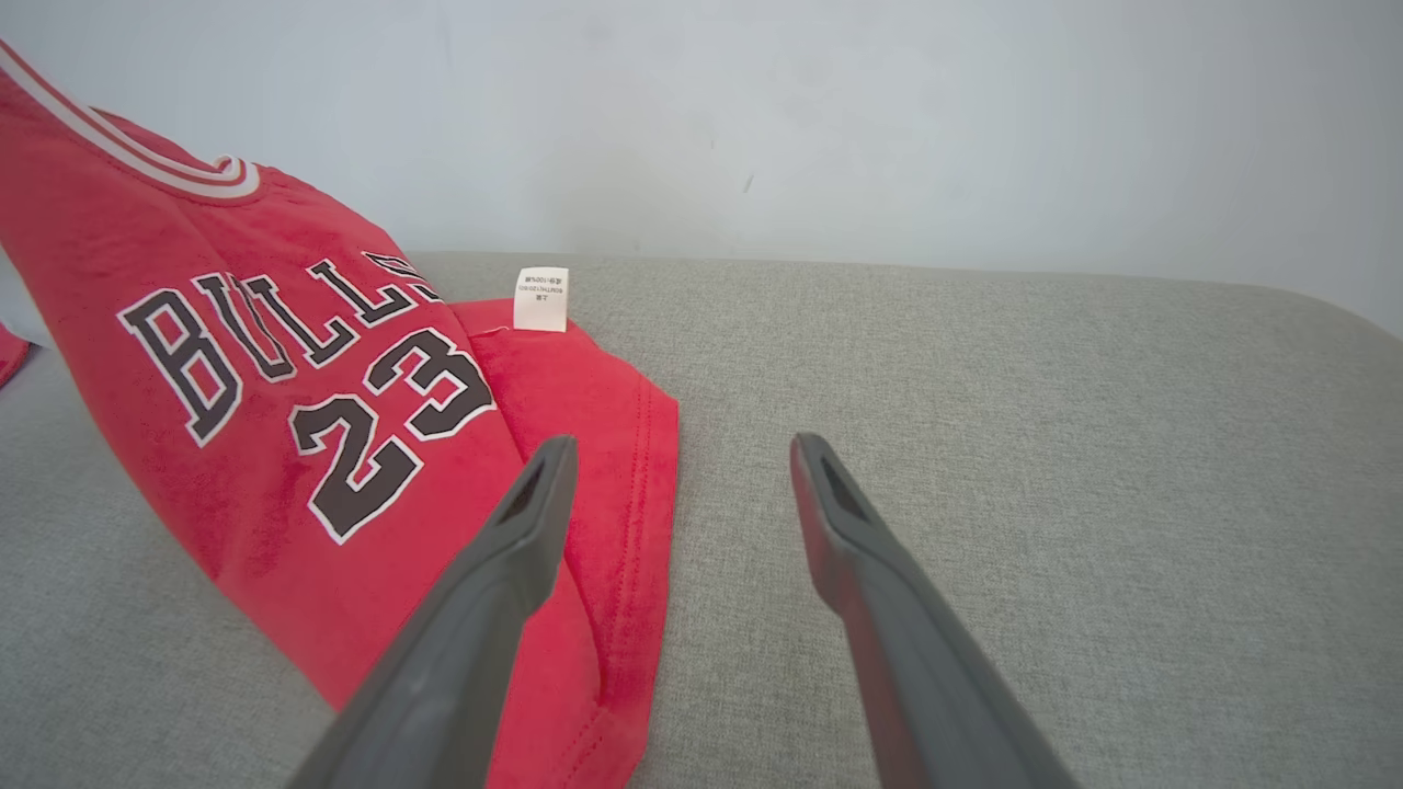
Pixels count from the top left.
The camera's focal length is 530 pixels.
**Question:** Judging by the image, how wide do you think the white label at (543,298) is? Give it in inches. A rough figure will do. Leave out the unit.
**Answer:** 1

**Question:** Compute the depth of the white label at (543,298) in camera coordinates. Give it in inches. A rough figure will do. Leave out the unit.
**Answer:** 10

